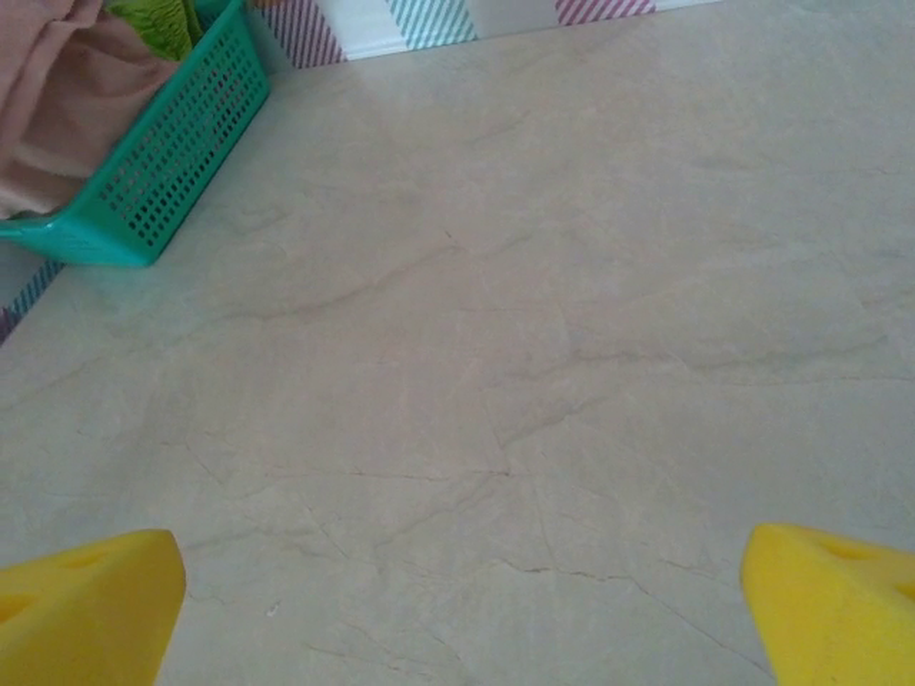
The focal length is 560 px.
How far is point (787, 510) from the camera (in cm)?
25.3
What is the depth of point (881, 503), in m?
0.241
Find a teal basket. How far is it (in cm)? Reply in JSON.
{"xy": [129, 210], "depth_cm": 54.0}
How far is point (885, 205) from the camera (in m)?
0.310
